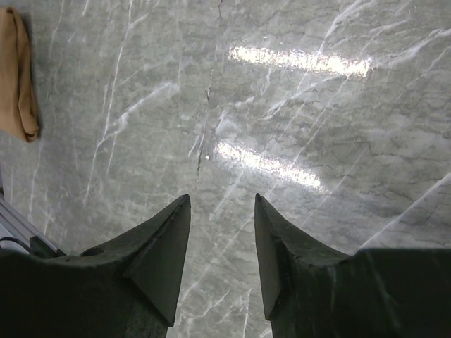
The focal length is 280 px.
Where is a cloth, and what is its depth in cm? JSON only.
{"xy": [17, 103], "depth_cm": 40.2}
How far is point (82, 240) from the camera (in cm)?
41.7
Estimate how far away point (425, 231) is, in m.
0.166
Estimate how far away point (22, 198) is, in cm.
52.2
